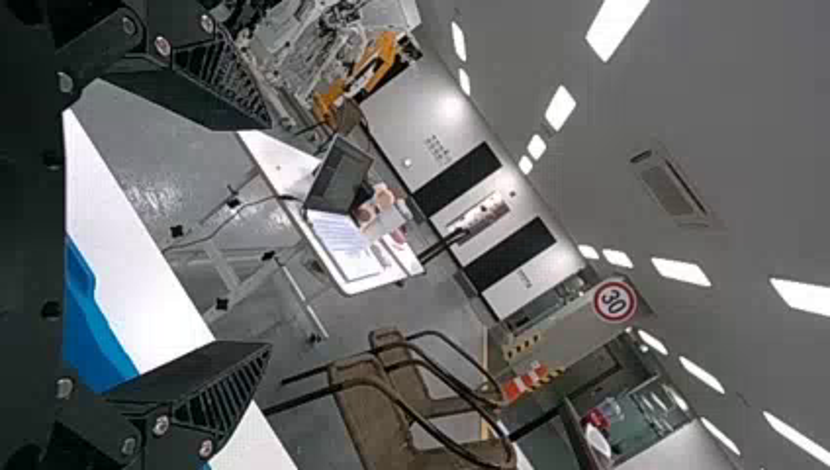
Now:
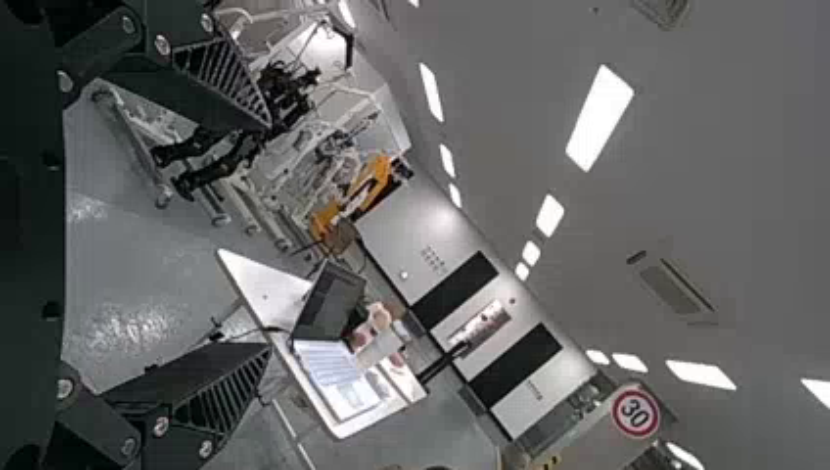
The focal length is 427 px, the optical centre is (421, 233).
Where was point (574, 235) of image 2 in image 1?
[583, 131]
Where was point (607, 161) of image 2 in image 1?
[628, 52]
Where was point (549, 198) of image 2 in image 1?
[561, 90]
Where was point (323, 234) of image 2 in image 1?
[327, 115]
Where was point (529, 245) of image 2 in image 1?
[535, 139]
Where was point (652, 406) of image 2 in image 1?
[631, 296]
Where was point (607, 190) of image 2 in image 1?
[623, 84]
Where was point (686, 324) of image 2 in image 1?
[677, 224]
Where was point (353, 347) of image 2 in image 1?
[359, 222]
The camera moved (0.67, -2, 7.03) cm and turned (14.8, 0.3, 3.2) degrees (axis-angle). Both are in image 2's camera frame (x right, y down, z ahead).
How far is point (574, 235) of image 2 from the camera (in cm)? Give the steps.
Same point in image 1: (583, 131)
Lens distortion: small
Corrected for the turn = (583, 131) rotated by (-14.8, -0.3, -3.2) degrees = (573, 235)
Disparity in x = 573 − 574 = -1 px, too small to triangulate
Estimated depth ≈ 508.6 cm
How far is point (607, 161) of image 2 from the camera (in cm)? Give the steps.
Same point in image 1: (628, 52)
Lens distortion: small
Corrected for the turn = (628, 52) rotated by (-14.8, -0.3, -3.2) degrees = (604, 162)
Disparity in x = 604 − 607 = -3 px, too small to triangulate
Estimated depth ≈ 343.2 cm
